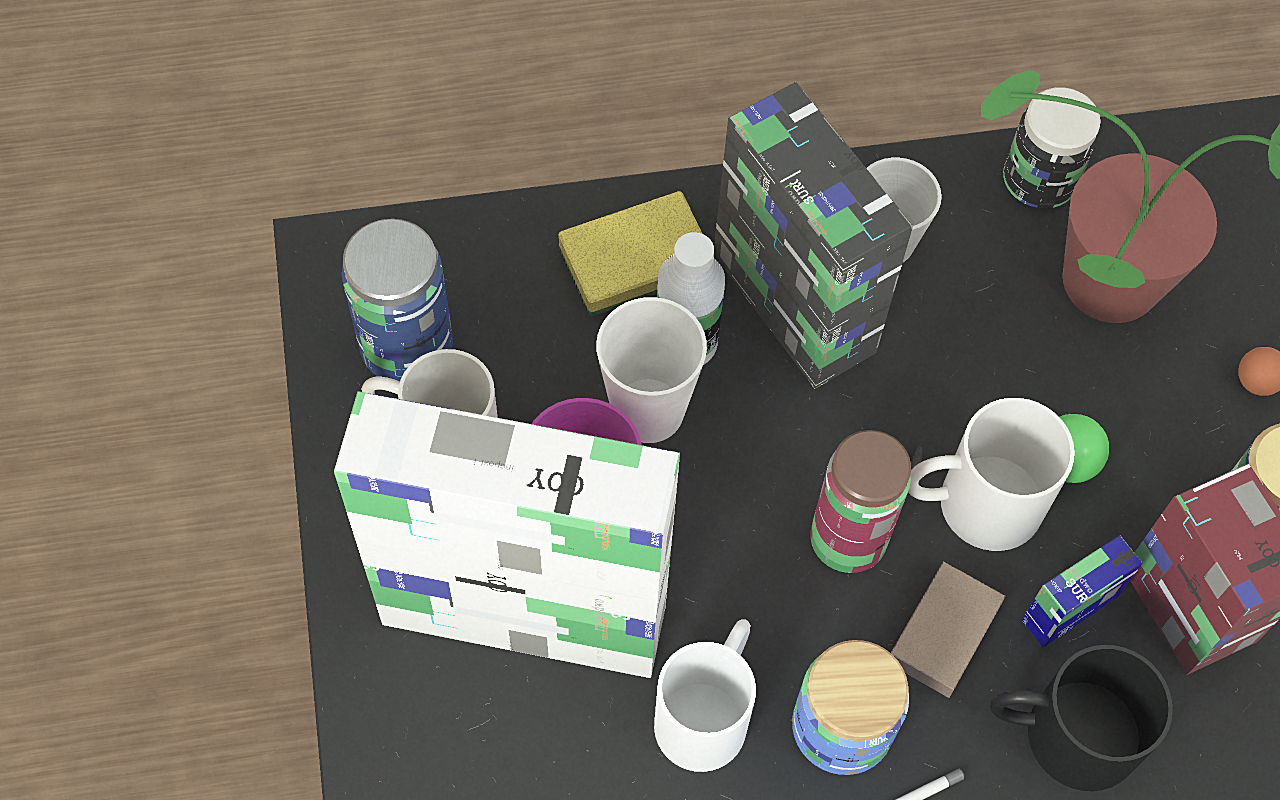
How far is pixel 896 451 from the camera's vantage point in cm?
135.9

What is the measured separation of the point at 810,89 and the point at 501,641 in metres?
1.30

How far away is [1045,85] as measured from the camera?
8.336 ft

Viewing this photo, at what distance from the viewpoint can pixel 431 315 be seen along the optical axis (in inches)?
57.20

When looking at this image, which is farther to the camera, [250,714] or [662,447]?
[250,714]

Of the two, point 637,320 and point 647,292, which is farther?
point 647,292

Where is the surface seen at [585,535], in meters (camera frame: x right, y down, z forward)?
(-0.034, 0.086, 1.194)

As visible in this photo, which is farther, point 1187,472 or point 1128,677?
point 1187,472

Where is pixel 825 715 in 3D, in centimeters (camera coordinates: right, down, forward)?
(13.0, 22.1, 132.0)

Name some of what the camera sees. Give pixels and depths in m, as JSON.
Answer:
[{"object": "box", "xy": [510, 531], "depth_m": 1.214}, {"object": "mug", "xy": [1097, 714], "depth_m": 1.424}]

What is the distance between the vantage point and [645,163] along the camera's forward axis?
2475 mm

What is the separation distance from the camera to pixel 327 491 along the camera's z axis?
1.50 m

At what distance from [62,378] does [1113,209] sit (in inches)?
53.90

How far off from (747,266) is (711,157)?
0.97 meters

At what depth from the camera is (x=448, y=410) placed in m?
1.20

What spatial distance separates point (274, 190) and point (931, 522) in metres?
1.24

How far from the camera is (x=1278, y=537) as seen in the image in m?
1.33

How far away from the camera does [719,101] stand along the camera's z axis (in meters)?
2.52
